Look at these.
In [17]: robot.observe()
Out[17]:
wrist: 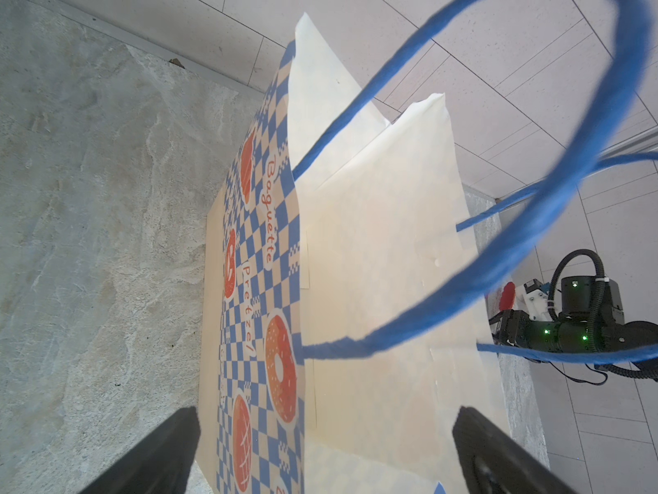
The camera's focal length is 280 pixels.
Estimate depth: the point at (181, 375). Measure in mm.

307

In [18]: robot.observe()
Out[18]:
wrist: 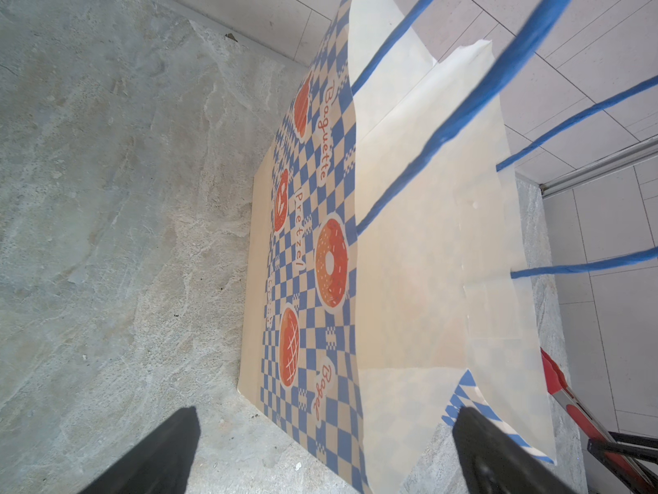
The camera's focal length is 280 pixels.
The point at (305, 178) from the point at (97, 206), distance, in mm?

273

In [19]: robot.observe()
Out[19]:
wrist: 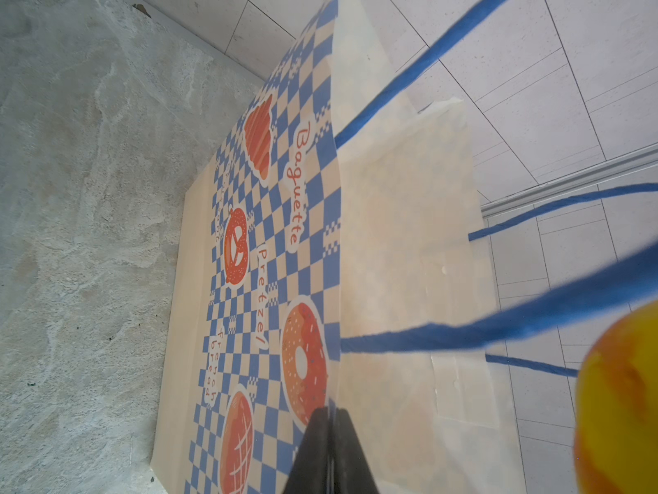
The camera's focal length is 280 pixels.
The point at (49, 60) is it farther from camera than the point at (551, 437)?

No.

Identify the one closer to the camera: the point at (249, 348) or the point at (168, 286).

point at (249, 348)

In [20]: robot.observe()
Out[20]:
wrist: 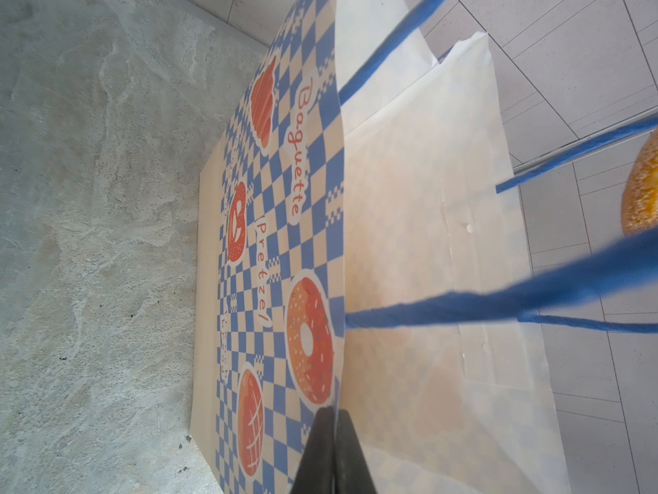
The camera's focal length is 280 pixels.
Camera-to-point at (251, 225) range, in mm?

165

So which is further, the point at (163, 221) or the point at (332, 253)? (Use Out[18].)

point at (163, 221)

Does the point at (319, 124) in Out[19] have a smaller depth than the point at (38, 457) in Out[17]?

Yes.

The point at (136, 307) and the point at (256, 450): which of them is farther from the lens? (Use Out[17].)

point at (136, 307)

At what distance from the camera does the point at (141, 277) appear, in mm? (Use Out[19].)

289

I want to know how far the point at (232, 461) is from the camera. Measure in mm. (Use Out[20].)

168

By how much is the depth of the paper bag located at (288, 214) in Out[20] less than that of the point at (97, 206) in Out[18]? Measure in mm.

188

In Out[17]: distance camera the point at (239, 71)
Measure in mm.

467

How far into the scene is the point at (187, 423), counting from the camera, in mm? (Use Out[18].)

86

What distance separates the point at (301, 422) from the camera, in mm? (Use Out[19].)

100

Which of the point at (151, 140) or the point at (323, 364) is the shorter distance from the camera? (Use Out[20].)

point at (323, 364)

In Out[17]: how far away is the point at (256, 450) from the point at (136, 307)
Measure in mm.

237

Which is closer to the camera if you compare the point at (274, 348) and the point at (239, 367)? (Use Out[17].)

point at (274, 348)

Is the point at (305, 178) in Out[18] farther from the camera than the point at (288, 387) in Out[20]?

Yes.

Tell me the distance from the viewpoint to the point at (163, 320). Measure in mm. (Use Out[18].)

314

